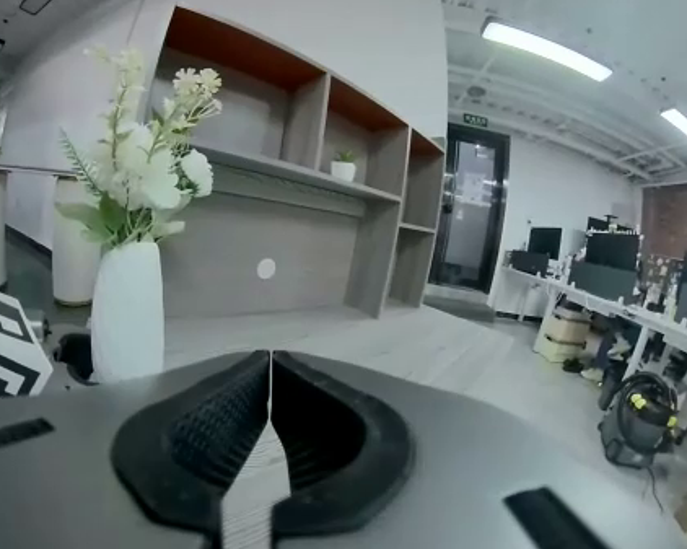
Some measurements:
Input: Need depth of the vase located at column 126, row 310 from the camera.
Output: 16.3cm
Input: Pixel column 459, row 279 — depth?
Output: 354.1cm
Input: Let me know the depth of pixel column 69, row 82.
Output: 80.2cm
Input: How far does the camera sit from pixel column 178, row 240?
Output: 39.7cm
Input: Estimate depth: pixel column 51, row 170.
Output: 58.9cm
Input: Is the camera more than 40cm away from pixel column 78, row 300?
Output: yes
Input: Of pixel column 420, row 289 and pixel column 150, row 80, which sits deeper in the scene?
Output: pixel column 420, row 289
